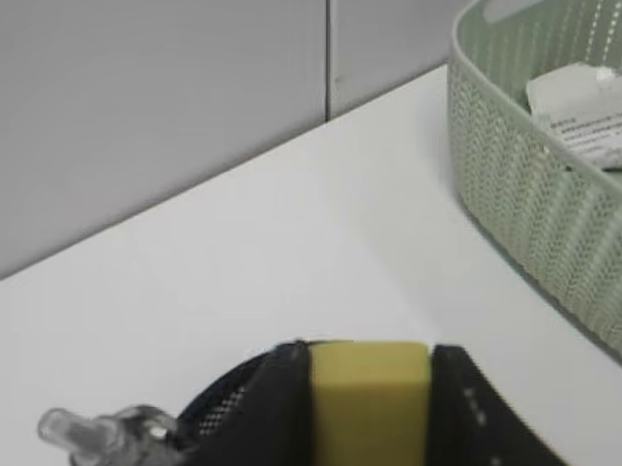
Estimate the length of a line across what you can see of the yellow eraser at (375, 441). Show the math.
Actual size ≈ 1.8 cm
Edges: (314, 441), (425, 442)
Size in pixels = √((425 − 314)² + (442 − 441)²) = 111 px
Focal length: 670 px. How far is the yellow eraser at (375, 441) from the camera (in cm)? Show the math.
Depth = focal length × actual size ÷ size in pixels = 670 × 1.8 ÷ 111 = 10.9 cm
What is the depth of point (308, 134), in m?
0.354
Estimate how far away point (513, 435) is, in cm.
8.7
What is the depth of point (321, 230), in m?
0.312
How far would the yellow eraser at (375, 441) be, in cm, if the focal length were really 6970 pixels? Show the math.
Depth = focal length × actual size ÷ size in pixels = 6970 × 1.8 ÷ 111 = 113.0 cm
